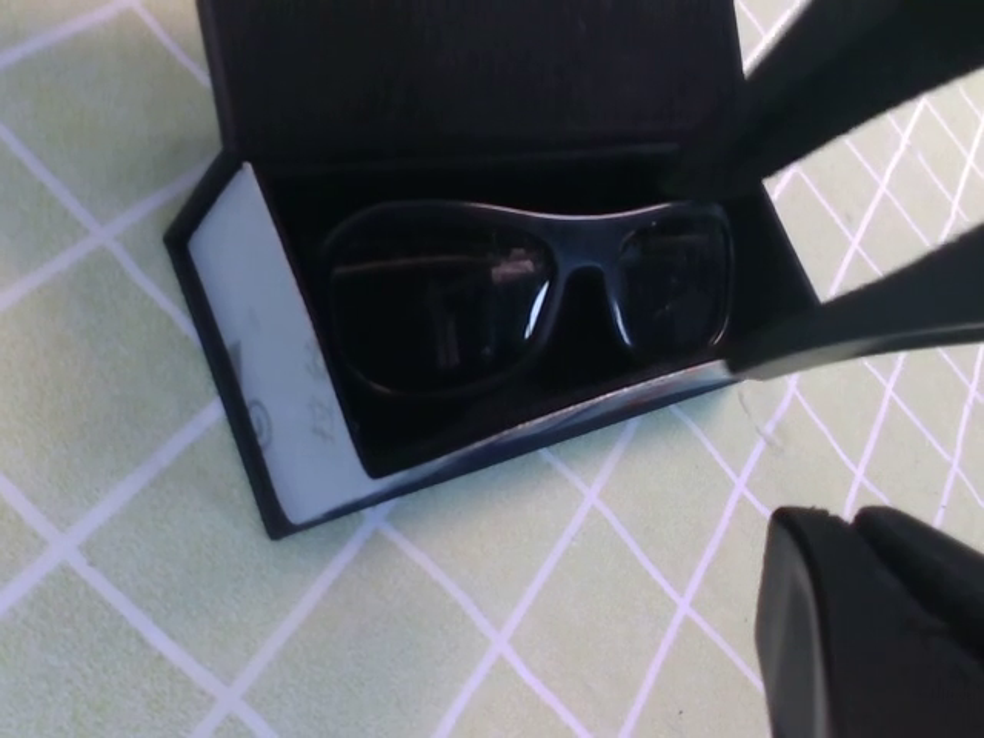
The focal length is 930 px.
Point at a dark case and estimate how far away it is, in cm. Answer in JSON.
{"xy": [555, 106], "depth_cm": 20.9}
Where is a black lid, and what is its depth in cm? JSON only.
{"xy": [323, 80], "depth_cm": 17.5}
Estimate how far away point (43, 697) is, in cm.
14.8
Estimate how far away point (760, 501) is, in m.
0.27
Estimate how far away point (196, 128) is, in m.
0.20
